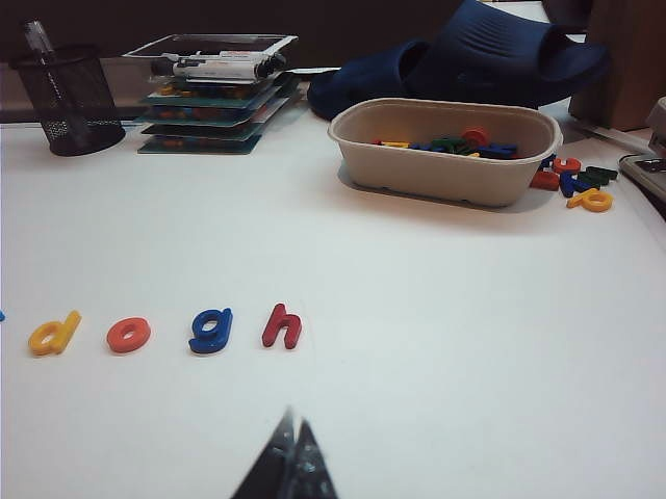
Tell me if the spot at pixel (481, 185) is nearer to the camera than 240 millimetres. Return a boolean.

False

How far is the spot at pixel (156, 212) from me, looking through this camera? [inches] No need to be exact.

Approximately 16 inches.

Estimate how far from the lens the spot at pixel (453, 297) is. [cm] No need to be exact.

Maybe 30 centimetres.

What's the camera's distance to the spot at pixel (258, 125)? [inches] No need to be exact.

The spot at pixel (258, 125) sits about 21 inches away.

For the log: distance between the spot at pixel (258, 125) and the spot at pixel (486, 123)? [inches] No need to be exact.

Close to 10 inches.

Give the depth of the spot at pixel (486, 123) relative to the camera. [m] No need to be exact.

Approximately 0.44 metres.

